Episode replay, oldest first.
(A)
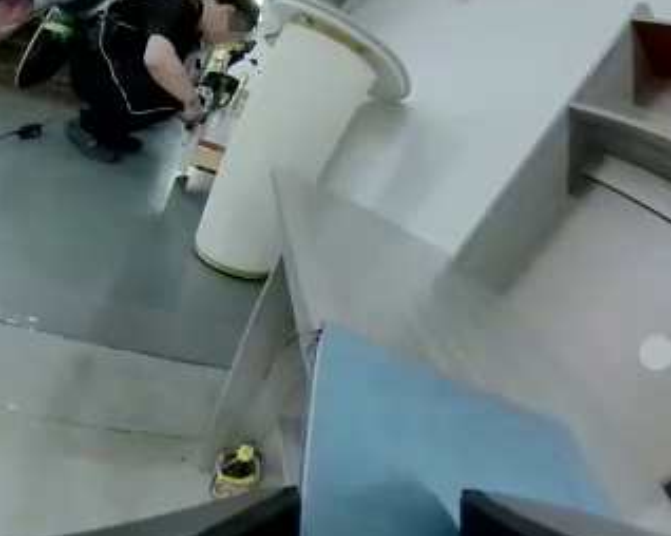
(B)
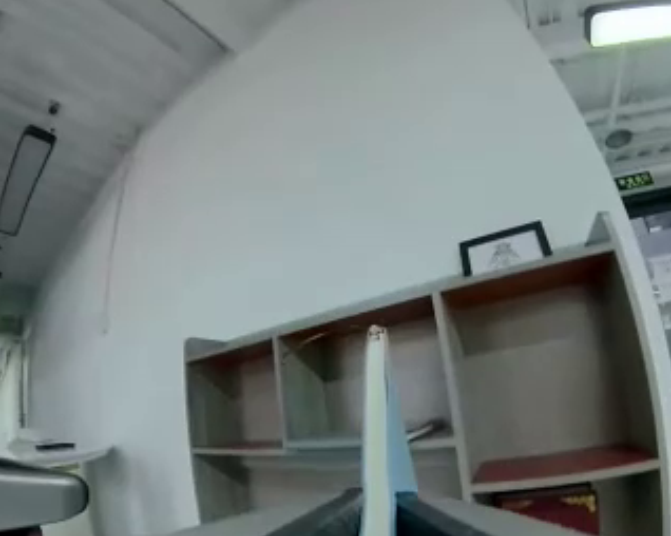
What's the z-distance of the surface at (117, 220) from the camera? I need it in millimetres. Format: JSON {"result_mm": 1757}
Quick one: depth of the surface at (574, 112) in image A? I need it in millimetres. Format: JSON {"result_mm": 421}
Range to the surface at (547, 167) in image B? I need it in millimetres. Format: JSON {"result_mm": 523}
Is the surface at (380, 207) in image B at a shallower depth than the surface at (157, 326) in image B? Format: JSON {"result": true}
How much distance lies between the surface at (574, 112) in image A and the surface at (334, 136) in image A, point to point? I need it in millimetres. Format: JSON {"result_mm": 646}
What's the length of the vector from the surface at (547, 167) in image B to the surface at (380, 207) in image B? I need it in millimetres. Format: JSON {"result_mm": 346}
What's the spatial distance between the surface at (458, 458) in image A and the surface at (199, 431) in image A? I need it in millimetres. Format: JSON {"result_mm": 799}
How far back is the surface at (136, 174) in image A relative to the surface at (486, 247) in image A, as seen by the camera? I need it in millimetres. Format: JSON {"result_mm": 804}
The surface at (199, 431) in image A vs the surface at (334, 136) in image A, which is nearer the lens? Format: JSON {"result": "surface at (199, 431) in image A"}
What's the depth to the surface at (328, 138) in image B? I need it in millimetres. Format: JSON {"result_mm": 874}
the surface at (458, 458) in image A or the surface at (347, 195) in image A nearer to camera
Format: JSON {"result": "surface at (458, 458) in image A"}
